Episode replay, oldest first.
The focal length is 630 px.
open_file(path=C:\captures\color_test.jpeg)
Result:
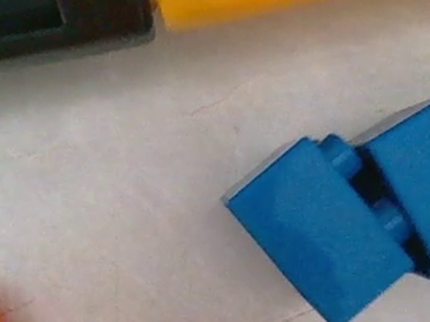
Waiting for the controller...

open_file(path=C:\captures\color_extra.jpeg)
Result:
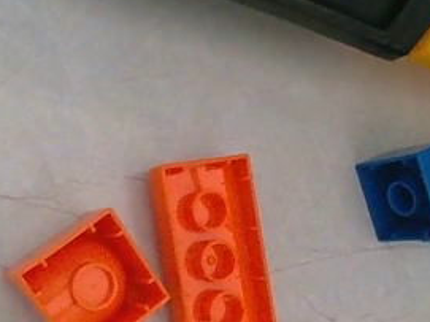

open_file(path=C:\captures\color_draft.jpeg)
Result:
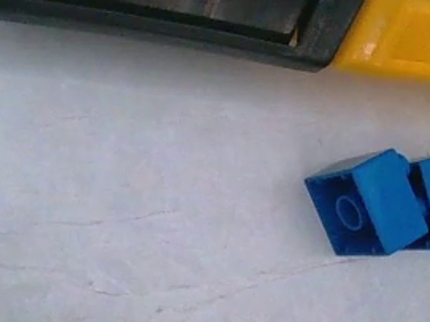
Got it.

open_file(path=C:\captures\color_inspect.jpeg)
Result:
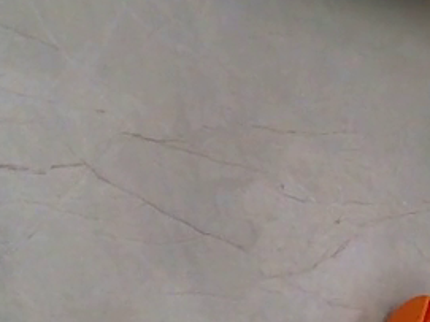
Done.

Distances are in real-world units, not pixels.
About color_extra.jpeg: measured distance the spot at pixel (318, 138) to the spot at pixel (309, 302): 6.0 cm
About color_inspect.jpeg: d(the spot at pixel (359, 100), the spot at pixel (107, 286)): 11.4 cm
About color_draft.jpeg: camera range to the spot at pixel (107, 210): 20.3 cm
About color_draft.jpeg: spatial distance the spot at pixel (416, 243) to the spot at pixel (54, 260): 12.6 cm
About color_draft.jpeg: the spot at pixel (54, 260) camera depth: 19.5 cm
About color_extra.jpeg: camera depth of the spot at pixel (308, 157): 22.9 cm
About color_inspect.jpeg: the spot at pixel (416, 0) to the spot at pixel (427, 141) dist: 5.6 cm
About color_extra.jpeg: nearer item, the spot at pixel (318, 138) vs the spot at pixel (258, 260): the spot at pixel (258, 260)
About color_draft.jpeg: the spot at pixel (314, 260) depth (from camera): 22.9 cm
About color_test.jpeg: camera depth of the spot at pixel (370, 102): 14.6 cm
